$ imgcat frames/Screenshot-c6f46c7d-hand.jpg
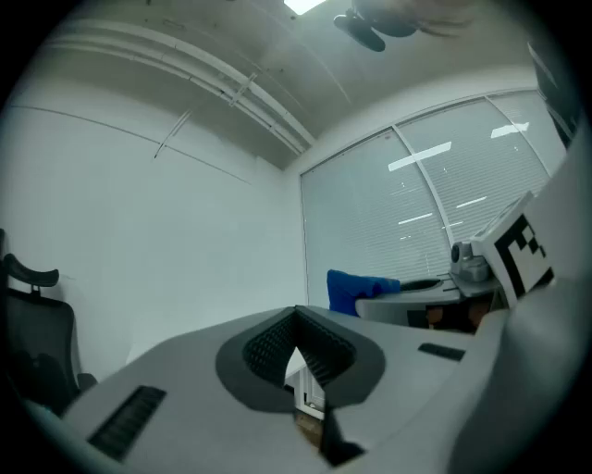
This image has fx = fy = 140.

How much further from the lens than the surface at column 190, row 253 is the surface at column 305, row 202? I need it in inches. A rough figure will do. 25 inches
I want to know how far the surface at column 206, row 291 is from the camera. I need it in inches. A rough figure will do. 32 inches
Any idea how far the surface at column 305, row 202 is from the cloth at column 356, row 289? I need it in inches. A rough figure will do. 54 inches
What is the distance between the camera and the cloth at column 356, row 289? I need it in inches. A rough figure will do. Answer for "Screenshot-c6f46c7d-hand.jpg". 5 inches
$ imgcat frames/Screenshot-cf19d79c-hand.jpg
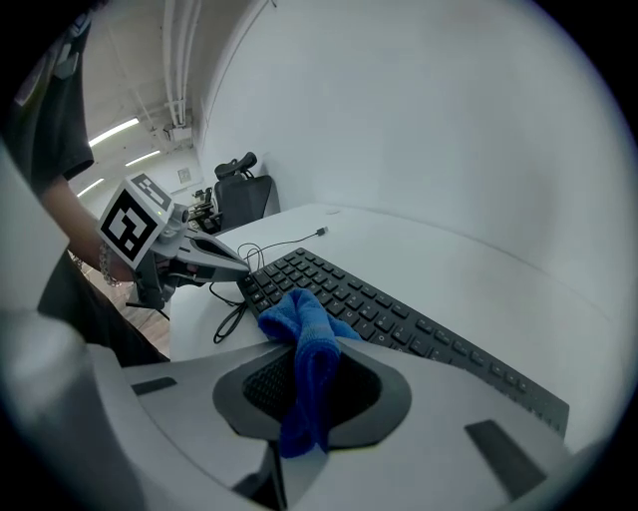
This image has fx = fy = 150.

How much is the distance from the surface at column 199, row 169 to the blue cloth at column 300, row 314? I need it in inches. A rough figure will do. 205 inches
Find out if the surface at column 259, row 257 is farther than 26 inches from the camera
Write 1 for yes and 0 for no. 0
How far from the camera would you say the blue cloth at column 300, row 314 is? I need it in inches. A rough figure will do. 4 inches
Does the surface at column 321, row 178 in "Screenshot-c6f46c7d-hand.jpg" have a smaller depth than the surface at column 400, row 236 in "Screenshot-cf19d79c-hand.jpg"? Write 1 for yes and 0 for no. 0
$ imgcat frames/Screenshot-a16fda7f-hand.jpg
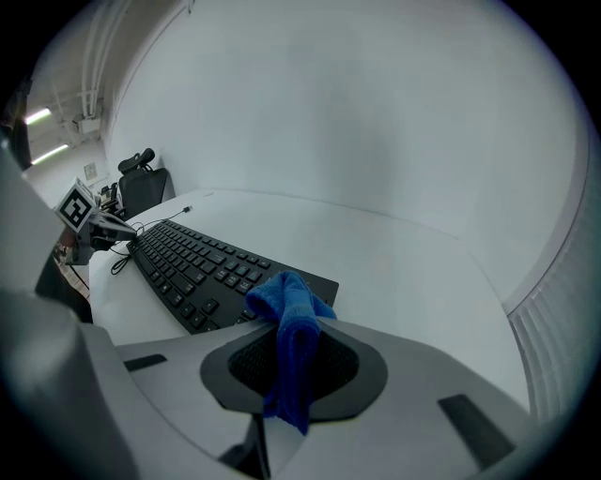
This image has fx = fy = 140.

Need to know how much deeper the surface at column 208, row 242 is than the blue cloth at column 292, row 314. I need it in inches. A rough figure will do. 5 inches
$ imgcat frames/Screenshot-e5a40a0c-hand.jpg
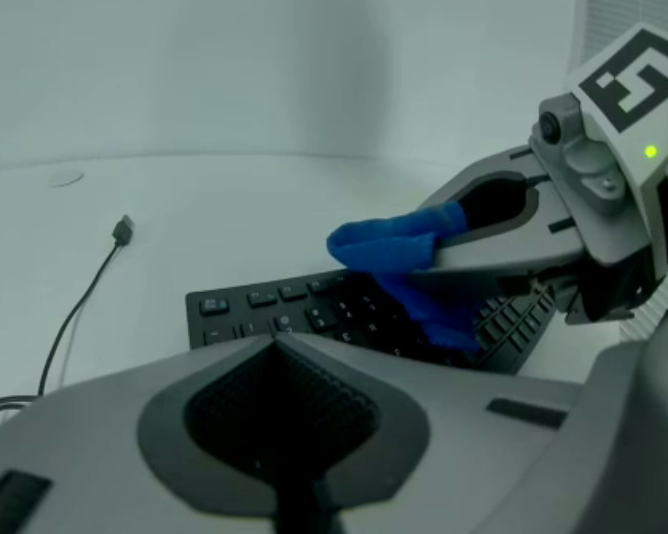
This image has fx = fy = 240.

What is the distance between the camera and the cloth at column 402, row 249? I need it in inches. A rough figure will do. 5 inches
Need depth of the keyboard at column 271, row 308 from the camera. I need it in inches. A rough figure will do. 5 inches
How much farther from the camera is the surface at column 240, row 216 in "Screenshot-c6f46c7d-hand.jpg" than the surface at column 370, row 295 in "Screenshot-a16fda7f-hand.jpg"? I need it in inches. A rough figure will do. 39 inches
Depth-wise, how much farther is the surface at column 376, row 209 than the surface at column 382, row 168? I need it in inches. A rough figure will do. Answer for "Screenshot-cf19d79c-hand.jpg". 3 inches
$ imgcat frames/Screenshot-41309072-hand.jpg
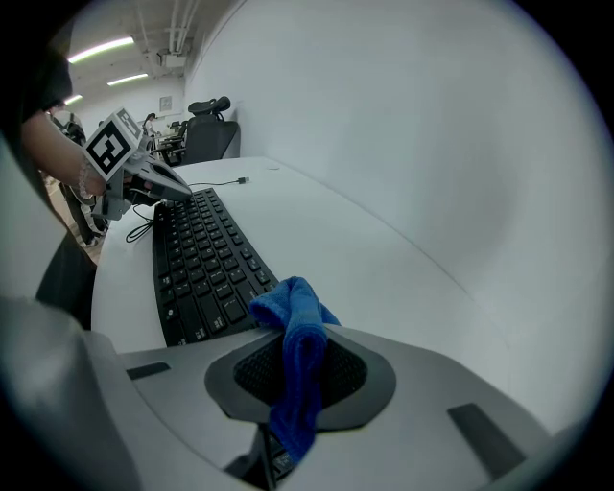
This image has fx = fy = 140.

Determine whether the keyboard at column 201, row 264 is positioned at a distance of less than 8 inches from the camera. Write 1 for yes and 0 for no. 1
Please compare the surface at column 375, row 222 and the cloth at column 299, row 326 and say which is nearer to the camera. the cloth at column 299, row 326
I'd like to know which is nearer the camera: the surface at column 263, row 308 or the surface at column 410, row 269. the surface at column 263, row 308
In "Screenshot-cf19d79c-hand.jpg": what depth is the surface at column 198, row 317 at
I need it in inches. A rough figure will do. 7 inches
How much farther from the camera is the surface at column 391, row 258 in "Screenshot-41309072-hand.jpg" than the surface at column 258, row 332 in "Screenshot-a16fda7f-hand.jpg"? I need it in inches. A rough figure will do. 8 inches
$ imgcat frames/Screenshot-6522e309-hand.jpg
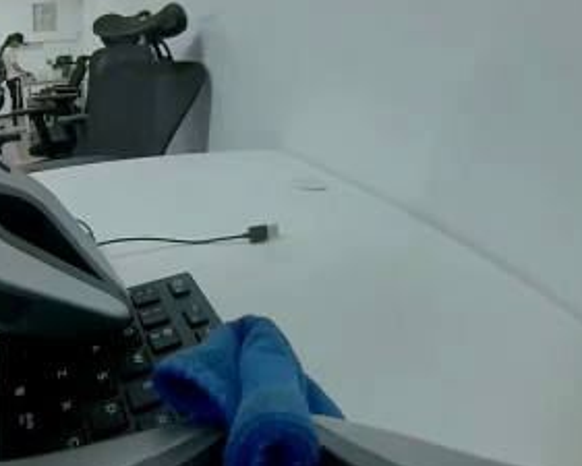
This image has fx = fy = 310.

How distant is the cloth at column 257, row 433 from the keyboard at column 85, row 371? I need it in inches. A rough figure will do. 4 inches
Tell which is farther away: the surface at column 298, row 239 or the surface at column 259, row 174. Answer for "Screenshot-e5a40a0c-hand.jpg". the surface at column 259, row 174
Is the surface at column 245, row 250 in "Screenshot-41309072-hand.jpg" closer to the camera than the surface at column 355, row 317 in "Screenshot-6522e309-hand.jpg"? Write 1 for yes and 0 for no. 1
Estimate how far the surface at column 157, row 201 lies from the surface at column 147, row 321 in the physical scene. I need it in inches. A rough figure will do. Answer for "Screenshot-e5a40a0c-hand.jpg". 6 inches
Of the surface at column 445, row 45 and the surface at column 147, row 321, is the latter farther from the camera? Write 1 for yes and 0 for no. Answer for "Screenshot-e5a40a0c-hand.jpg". 0
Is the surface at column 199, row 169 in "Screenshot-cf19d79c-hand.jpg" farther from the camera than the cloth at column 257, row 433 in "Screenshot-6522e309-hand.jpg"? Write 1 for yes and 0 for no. 1
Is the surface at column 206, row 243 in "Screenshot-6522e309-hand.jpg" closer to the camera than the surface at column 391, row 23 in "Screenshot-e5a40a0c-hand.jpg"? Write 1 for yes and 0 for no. 1
